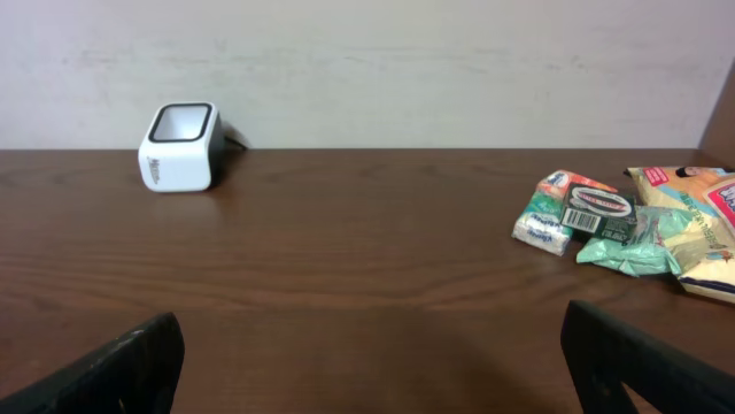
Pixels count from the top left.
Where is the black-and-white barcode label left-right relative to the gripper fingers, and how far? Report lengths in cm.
21.4 centimeters to the right.
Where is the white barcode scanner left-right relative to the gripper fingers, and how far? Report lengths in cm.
23.0 centimeters to the left.
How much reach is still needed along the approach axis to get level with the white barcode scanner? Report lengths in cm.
37.8 centimeters.
